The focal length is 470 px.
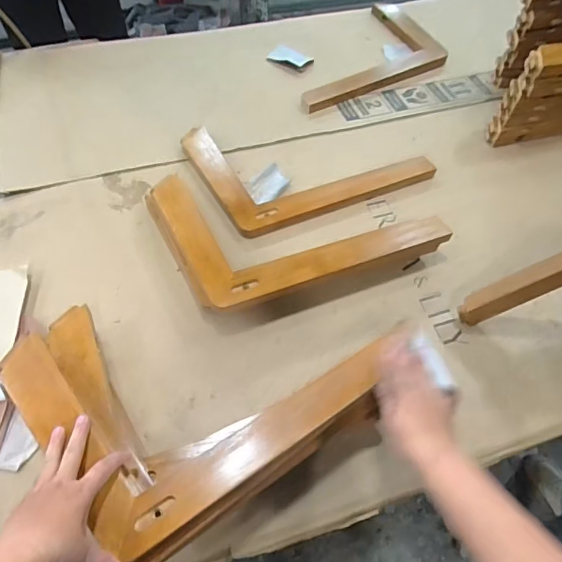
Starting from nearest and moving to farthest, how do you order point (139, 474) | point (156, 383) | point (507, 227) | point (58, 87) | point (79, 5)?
point (139, 474), point (156, 383), point (507, 227), point (58, 87), point (79, 5)

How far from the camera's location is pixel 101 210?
3.016 feet

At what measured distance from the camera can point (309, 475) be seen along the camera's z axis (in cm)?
65.9

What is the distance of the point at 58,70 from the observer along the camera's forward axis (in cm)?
111.7

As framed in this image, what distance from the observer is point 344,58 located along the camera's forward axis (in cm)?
123.6

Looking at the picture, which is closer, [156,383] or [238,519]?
[238,519]

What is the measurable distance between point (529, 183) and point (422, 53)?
540mm

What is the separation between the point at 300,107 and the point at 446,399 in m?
0.812

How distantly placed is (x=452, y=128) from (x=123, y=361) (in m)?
0.887

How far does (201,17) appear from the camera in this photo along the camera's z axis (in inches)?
82.92

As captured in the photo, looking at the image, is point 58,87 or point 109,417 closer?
point 109,417

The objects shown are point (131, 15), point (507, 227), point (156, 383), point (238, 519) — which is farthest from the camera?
point (131, 15)

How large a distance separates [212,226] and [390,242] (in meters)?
0.346

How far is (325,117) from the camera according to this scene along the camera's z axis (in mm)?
1115

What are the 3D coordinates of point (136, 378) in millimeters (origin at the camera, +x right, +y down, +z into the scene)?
(-233, 157, 748)

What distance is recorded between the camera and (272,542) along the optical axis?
0.643 meters

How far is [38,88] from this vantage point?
1082 mm

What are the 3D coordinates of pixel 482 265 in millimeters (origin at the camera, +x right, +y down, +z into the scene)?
(386, -29, 892)

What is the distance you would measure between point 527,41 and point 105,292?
3.686ft

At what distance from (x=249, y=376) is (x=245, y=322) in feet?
0.298

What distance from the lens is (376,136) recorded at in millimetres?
1087

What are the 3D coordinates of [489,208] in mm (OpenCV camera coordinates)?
(435, -151, 972)

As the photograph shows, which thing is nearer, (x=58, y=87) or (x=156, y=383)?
(x=156, y=383)
